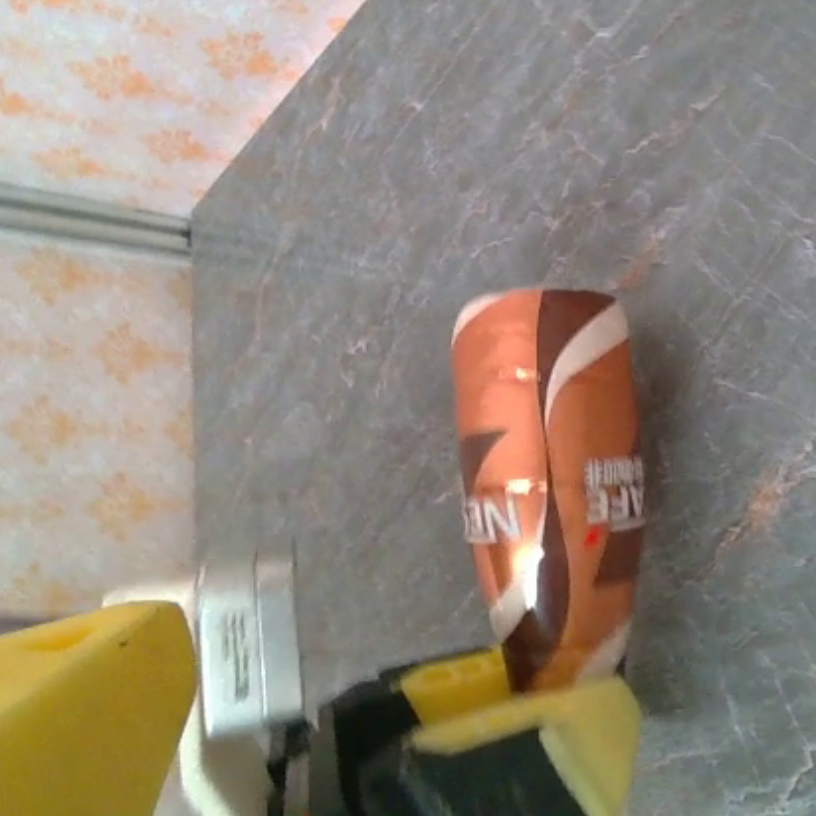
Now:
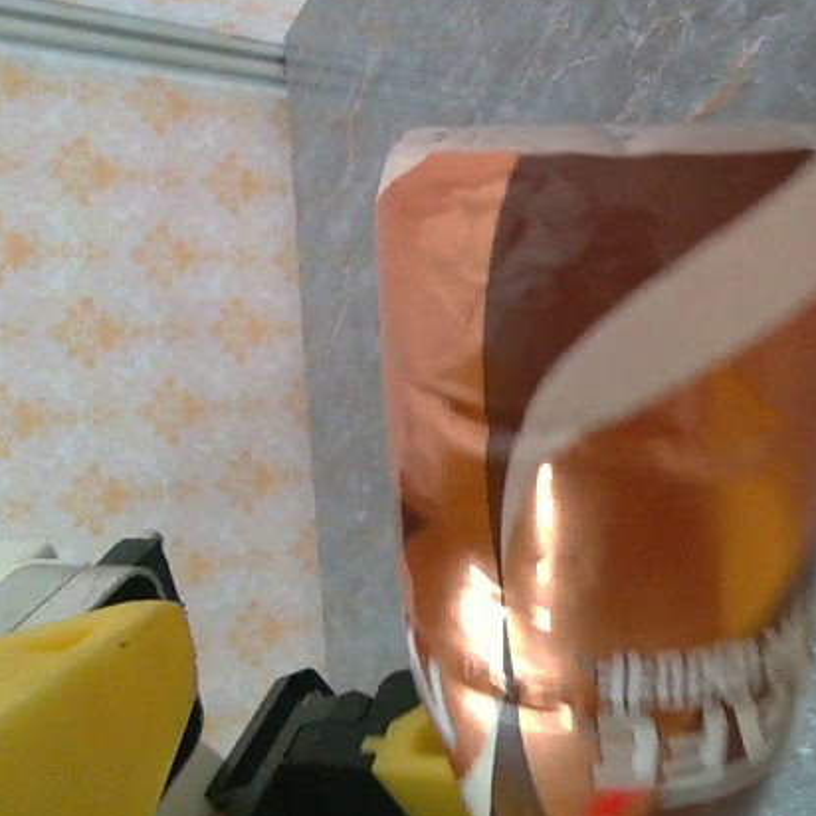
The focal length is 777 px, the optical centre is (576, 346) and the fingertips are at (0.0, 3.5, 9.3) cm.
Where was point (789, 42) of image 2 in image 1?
[691, 230]
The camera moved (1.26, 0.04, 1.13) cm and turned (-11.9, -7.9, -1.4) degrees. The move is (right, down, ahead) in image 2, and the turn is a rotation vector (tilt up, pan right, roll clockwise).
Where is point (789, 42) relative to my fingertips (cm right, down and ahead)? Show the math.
Match in image 1: (691, 230)
Lens distortion: small
With the camera's turn undone = (691, 230) rotated by (11.9, 7.9, 1.4) degrees = (819, 55)
Disparity in x = 819 − 789 = 30 px
Pixels from centre = 819 − 576 = 243 px
Depth = (focal length × move right − pixels from centre × move ahead) / disparity = (777 × 1.26 − 243 × 1.13) / 30 = (979.02 − 274.59) / 30 = 704.43 / 30 = 23.5 cm
Right of the camera = (x − centre x) × depth / focal length = (789 − 576) × 23.5 / 777 = 6.4 cm
Down from the camera = (y − centre y) × depth / focal length = (42 − 346) × 23.5 / 777 = -9.2 cm
From the fingertips = (right, down, depth) − fingertips = (6.4, -9.2, 23.5) − (0.0, 3.5, 9.3) = (6.4, -12.7, 14.2) cm
If I closed now, would that point be between the fingertips? no
